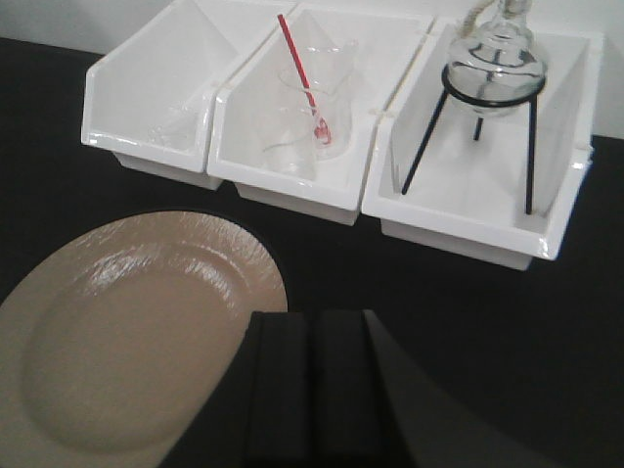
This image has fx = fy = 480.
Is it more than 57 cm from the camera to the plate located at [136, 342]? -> No
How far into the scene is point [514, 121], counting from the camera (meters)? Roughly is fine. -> Looks like 0.52 m.
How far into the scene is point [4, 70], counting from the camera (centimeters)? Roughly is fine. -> Roughly 75 cm.
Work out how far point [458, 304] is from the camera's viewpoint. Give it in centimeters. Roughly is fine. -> Point [458, 304] sits about 41 cm away.
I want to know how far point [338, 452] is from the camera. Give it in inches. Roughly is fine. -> Roughly 3 in from the viewpoint.
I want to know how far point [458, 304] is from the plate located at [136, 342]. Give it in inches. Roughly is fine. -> It comes to 10 in.
